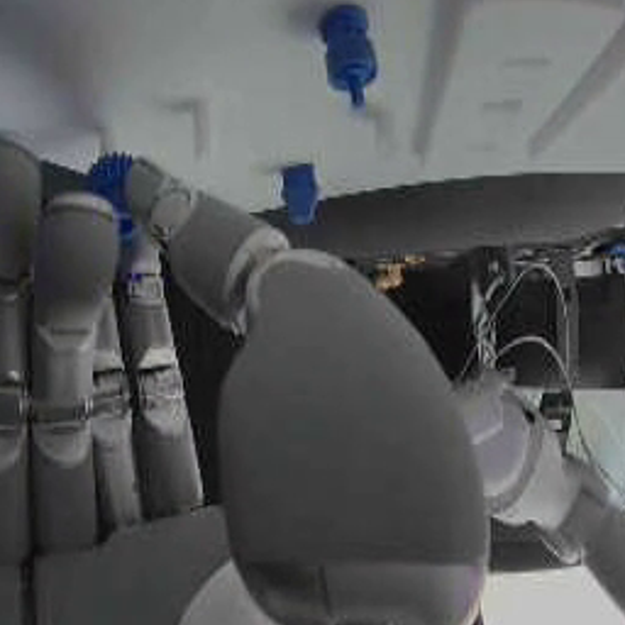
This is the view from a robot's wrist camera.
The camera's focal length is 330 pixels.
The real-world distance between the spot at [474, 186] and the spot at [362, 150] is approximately 5.7 in.
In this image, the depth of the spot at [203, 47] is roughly 3.3 in.
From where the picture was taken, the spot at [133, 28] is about 2.6 in away.
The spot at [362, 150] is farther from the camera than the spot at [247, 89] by 2.6 in.
